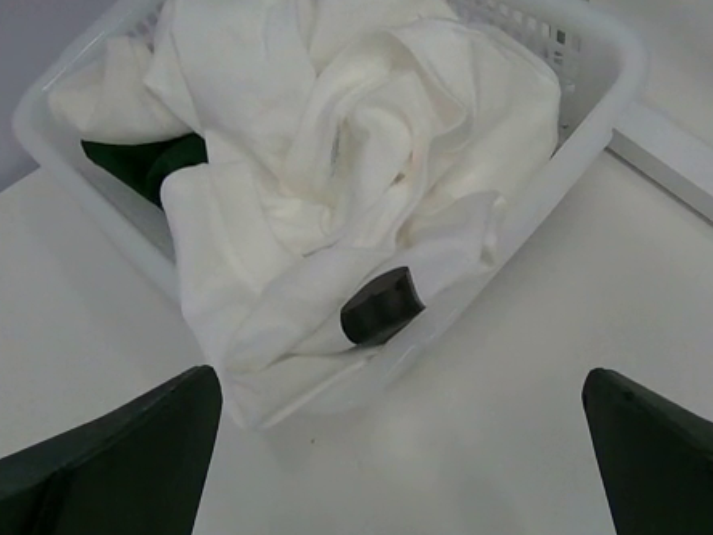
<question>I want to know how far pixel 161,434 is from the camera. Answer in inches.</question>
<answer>Around 4.6 inches.</answer>
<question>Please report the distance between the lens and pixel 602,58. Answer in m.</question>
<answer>Around 0.332 meters.</answer>
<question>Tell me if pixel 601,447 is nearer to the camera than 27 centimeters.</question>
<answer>Yes.</answer>
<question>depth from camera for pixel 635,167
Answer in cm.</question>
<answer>Around 39.8 centimeters.</answer>
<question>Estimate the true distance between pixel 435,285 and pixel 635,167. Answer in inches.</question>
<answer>Around 8.7 inches.</answer>
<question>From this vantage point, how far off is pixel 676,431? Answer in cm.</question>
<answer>Around 9.7 centimeters.</answer>
